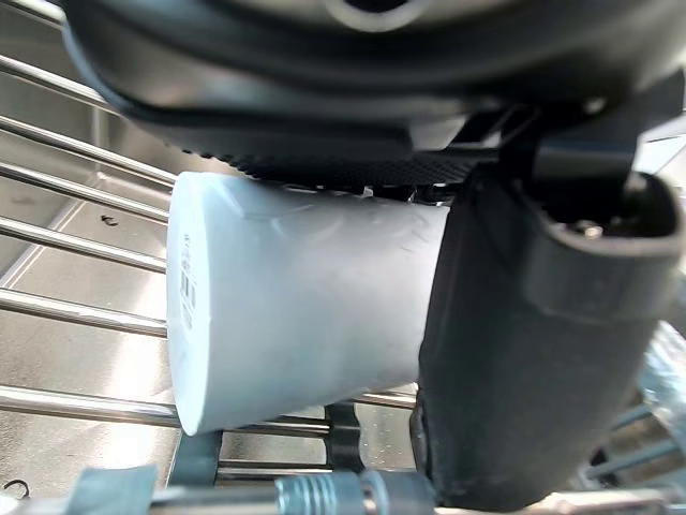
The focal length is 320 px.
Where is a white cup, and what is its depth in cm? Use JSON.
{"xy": [289, 300], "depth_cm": 7.4}
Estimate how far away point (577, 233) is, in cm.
4.3
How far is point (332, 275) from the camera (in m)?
0.078
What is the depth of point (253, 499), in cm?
6.9
